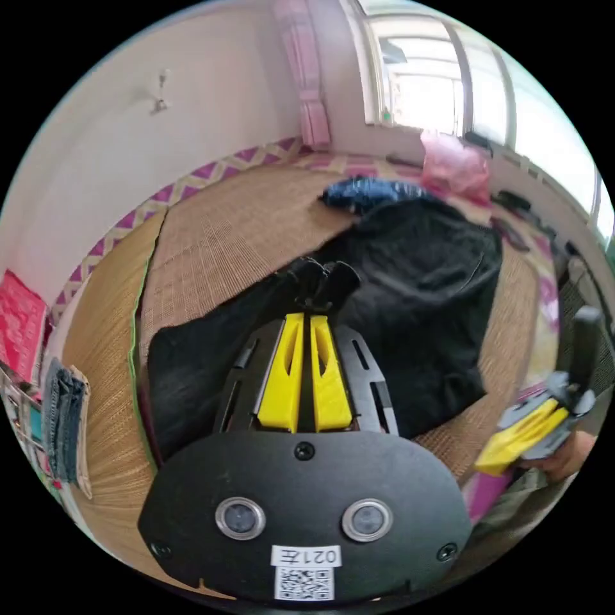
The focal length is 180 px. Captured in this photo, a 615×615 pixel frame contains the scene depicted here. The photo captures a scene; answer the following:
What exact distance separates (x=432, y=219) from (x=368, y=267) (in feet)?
0.980

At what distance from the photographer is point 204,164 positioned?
1.207m

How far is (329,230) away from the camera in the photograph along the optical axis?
0.476 metres

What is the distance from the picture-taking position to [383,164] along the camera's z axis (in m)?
0.991

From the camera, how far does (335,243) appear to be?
1.242 ft

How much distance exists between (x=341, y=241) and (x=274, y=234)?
0.234m

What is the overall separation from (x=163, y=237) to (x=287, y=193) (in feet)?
2.293

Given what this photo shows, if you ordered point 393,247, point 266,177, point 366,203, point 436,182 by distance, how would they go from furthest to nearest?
point 266,177 → point 436,182 → point 366,203 → point 393,247

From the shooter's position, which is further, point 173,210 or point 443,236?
point 173,210

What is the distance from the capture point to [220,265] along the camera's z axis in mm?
460

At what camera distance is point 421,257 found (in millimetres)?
330

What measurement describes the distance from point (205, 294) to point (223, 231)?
0.327 meters

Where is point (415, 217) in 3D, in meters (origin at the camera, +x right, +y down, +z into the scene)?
(0.289, -0.260, 0.401)

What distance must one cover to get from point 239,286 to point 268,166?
1.563 meters

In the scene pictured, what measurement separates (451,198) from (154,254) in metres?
1.422

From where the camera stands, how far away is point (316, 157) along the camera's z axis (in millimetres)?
1313

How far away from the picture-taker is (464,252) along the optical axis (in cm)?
31.6

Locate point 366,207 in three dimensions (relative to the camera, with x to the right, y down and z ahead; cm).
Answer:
(18.0, -33.2, 49.3)

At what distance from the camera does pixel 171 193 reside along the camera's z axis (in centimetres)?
118.2

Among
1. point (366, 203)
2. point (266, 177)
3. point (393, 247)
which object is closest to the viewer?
point (393, 247)

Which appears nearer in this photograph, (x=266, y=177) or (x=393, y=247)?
(x=393, y=247)

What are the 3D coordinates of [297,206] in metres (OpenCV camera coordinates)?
(-0.044, -0.402, 0.611)

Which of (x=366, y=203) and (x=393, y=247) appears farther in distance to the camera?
(x=366, y=203)
